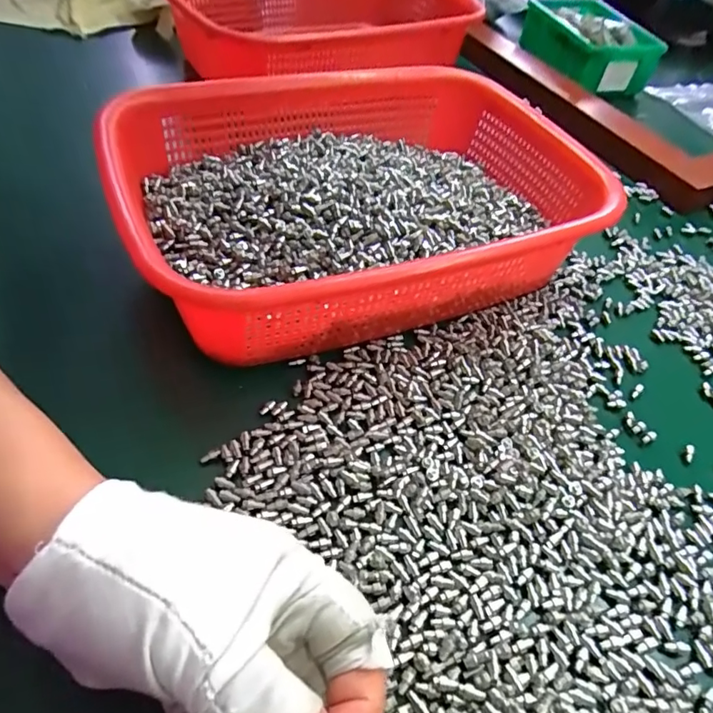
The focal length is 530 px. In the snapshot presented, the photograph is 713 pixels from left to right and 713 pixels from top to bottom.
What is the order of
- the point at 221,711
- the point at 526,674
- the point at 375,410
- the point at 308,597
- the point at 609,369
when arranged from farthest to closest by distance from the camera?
1. the point at 609,369
2. the point at 375,410
3. the point at 526,674
4. the point at 308,597
5. the point at 221,711

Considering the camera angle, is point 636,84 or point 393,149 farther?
point 636,84

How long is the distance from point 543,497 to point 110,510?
0.624ft

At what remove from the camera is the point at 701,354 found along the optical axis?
1.101ft

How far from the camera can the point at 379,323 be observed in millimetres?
297

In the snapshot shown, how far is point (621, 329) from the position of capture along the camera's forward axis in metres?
0.348

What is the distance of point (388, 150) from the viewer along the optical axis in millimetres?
394

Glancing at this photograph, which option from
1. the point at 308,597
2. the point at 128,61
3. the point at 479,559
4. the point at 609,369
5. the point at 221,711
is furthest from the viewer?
the point at 128,61

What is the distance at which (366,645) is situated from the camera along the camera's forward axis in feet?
0.534

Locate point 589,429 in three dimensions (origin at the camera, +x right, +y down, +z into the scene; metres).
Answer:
(0.126, 0.039, 0.287)

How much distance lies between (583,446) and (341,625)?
0.172 metres

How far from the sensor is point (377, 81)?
0.394 meters

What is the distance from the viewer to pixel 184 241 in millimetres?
306

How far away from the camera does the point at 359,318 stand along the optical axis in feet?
0.930

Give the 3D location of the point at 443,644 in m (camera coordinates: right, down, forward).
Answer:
(0.034, 0.114, 0.209)

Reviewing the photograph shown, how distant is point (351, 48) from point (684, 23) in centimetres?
62.4

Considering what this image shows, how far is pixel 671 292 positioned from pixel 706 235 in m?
0.094

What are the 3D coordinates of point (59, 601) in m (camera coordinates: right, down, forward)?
(-0.085, 0.070, 0.152)

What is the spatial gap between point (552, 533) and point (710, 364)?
0.173 metres

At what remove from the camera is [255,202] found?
31.8cm

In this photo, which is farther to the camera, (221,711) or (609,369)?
(609,369)

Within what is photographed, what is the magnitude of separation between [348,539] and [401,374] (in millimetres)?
100

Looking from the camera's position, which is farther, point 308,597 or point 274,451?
point 274,451
